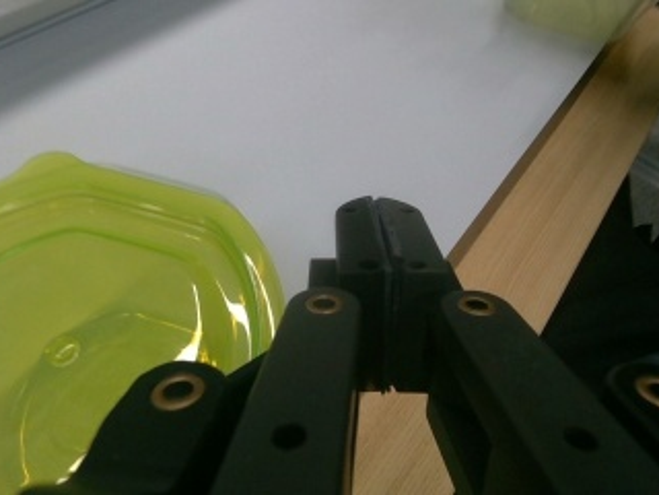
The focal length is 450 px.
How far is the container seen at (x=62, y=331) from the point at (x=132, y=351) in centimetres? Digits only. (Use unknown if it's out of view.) 2.7
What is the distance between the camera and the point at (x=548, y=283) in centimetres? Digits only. 22.3
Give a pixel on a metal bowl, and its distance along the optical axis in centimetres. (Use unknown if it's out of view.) unknown
